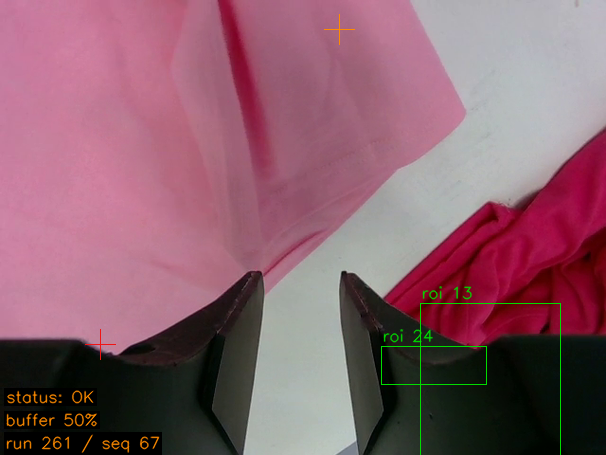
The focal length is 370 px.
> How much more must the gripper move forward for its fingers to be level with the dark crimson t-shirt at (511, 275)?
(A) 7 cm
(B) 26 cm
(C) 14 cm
A
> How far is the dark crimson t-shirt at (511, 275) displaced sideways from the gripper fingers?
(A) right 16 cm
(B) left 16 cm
A
